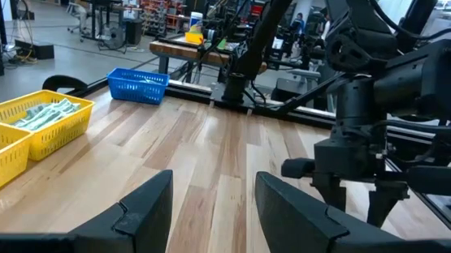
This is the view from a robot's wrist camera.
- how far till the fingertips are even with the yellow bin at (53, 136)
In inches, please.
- 11.0 inches in the pointing direction.
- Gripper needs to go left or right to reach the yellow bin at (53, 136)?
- Easy: left.
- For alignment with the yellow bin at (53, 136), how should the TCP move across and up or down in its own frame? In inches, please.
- You'd move 8.8 inches to the left and 2.9 inches down.
